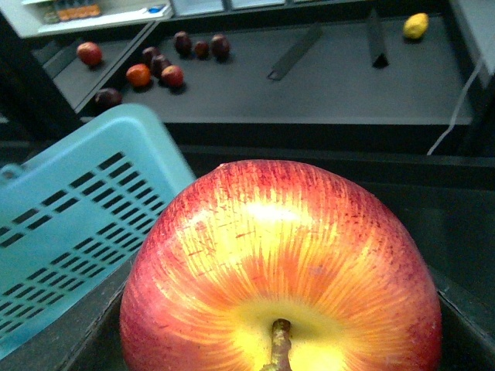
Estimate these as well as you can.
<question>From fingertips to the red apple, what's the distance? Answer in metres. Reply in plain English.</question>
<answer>About 0.043 m from the red apple.</answer>
